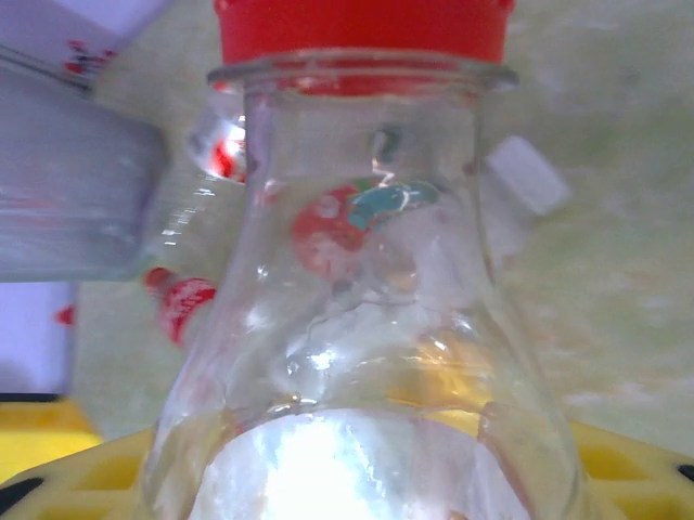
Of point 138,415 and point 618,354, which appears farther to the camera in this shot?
point 138,415

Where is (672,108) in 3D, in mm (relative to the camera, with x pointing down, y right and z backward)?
(-73, 155, -201)

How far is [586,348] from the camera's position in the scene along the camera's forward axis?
0.215 metres

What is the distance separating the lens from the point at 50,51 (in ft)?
2.199

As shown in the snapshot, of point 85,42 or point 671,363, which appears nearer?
point 671,363

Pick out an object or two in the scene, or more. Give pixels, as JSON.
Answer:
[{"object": "clear bottle", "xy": [369, 325]}, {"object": "red cap", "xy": [363, 27]}]

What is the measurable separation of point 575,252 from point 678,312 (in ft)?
0.170

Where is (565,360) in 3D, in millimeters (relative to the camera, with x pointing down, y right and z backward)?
(52, 113, -220)

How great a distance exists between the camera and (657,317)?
197 millimetres

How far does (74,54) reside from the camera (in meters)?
0.677

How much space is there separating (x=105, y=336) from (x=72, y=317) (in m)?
0.198

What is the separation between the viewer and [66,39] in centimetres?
64.2

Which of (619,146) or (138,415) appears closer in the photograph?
(619,146)

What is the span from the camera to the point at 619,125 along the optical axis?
0.703ft

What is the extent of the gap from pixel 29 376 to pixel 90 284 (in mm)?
196

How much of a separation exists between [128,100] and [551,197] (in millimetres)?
623

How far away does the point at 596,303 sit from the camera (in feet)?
0.700

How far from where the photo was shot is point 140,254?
0.502 meters
